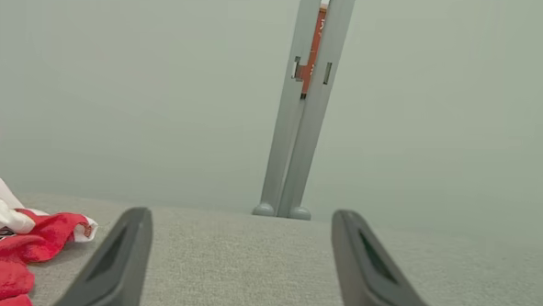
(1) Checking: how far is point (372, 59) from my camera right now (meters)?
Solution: 0.740 meters
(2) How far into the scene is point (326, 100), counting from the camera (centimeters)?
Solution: 75.3 centimeters
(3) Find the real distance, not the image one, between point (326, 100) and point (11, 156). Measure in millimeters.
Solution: 521 millimeters
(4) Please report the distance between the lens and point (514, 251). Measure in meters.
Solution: 0.544 meters
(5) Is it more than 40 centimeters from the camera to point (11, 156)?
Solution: Yep
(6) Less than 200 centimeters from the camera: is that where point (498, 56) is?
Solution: Yep
